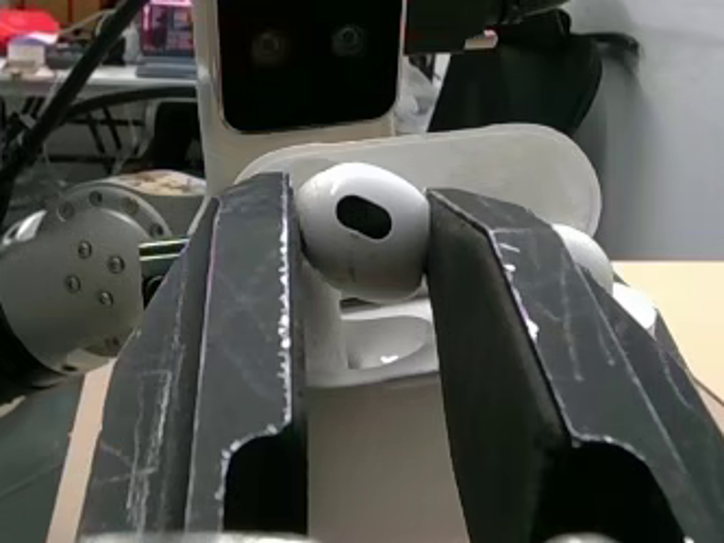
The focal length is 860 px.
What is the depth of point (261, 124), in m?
0.186
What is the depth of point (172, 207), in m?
0.263
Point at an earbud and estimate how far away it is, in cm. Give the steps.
Pixel: (366, 220)
Edges: (363, 163), (363, 298)
Size in the image = 298 - 163 = 135 px
Actual size ≈ 1.6 cm
Distance = focal length × actual size / size in the image = 860 × 1.6 / 135 = 10.2 cm
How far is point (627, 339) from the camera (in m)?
0.066
